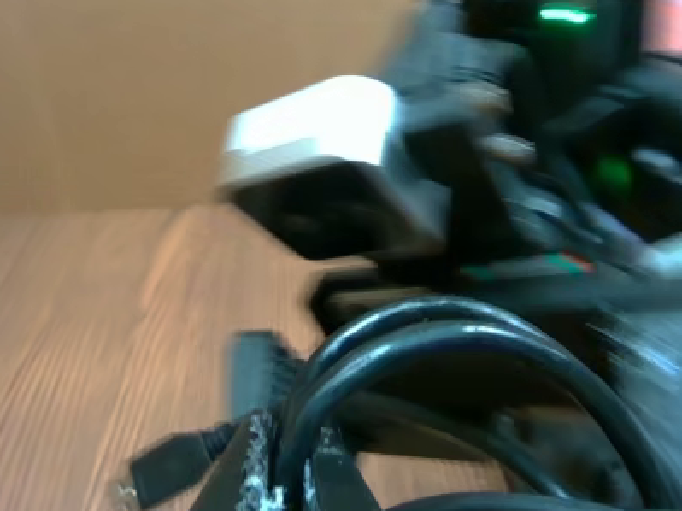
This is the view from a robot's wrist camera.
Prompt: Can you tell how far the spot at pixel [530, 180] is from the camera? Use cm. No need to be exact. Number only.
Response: 19

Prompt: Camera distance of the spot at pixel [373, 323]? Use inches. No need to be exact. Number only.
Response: 4

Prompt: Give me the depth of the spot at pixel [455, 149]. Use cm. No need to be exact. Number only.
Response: 13

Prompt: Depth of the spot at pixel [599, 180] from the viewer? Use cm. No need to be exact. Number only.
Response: 21

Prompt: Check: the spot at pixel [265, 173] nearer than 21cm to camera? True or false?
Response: True

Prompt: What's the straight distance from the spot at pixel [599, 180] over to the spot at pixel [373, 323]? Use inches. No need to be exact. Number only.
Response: 6

